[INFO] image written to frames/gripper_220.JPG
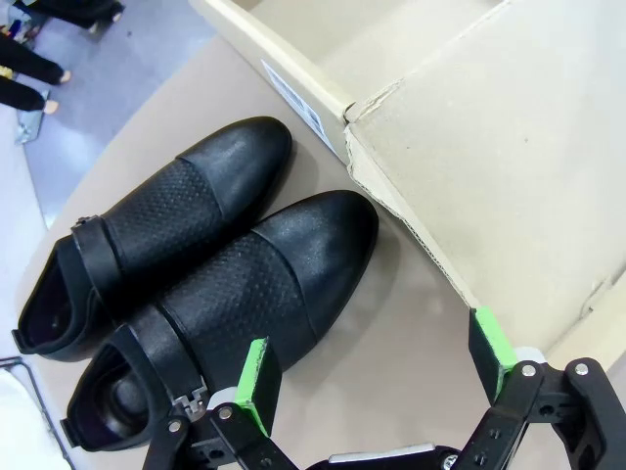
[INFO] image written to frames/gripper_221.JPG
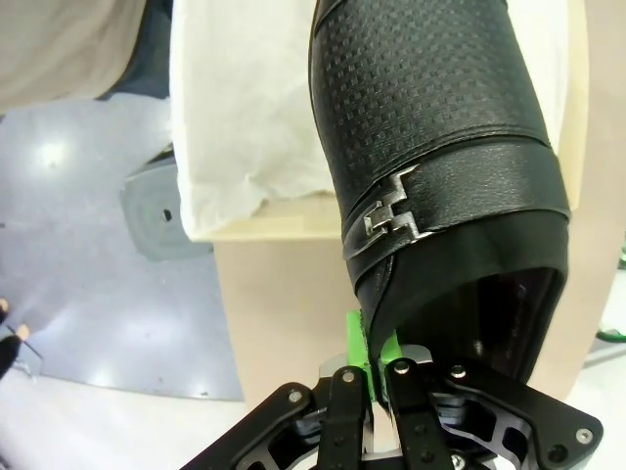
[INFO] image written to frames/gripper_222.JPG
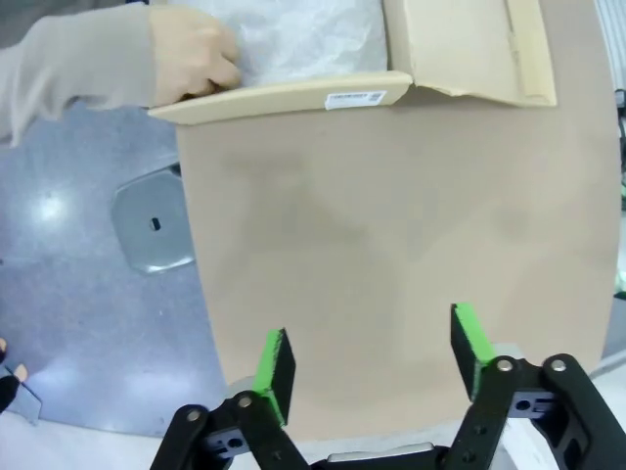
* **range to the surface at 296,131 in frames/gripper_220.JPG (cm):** 26.7
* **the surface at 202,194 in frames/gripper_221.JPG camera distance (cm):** 27.1
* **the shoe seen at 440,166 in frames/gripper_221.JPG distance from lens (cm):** 10.2
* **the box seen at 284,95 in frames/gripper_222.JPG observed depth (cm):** 26.7
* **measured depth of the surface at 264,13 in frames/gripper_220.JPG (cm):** 28.0
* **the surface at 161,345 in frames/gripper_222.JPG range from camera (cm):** 142.7
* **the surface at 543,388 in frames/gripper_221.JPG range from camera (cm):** 51.3
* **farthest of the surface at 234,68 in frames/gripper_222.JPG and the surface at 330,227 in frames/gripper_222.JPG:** surface at 330,227 in frames/gripper_222.JPG
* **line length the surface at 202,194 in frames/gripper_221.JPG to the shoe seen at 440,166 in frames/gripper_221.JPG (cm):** 21.2
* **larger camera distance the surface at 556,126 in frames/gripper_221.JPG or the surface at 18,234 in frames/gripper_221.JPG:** surface at 18,234 in frames/gripper_221.JPG
